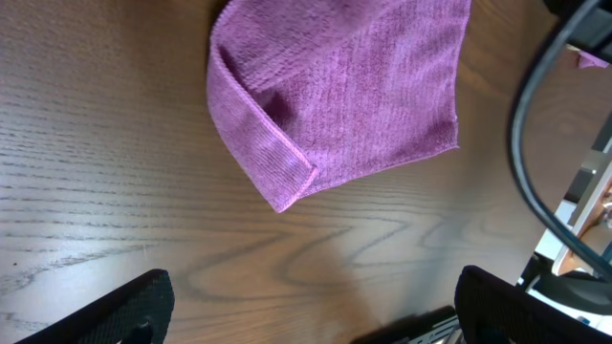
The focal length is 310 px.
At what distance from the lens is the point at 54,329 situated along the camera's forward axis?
0.060 m

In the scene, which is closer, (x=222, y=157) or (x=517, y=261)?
(x=222, y=157)

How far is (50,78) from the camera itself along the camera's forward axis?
6.24 inches

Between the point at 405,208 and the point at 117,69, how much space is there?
334 millimetres

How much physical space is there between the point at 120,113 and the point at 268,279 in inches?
7.90

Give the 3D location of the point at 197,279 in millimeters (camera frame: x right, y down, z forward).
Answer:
(-93, 89, 259)

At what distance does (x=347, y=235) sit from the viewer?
348 mm

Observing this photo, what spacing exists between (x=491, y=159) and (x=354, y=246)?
0.269 meters

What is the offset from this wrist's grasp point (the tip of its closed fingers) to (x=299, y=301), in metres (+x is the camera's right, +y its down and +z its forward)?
(-0.009, 0.111, 0.253)

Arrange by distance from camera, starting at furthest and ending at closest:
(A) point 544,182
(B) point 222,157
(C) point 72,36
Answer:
(A) point 544,182
(B) point 222,157
(C) point 72,36

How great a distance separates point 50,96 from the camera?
161mm

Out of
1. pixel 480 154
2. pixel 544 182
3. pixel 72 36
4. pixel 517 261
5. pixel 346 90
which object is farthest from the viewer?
pixel 517 261

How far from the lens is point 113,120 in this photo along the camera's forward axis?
181 mm

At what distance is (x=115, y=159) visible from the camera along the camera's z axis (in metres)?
0.190

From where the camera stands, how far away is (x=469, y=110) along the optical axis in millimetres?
385

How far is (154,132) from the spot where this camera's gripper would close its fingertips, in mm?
152

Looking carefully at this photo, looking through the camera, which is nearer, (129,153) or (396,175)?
(129,153)

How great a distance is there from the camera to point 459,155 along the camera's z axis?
16.27 inches

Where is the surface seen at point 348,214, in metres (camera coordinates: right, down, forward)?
(0.043, 0.045, 0.334)

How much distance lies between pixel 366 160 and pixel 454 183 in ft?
0.652

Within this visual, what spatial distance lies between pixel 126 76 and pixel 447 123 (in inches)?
12.28

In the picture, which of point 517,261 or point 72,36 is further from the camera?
point 517,261

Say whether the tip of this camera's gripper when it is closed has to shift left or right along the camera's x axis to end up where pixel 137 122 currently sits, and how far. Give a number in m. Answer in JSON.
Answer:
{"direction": "left", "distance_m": 0.104}

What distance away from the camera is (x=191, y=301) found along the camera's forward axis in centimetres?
26.5

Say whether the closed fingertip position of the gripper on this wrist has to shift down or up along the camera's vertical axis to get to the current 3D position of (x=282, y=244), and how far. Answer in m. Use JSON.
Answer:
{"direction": "down", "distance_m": 0.035}

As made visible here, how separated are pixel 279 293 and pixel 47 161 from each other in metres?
0.233

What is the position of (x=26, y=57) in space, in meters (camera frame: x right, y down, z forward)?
(-0.138, -0.056, 0.151)
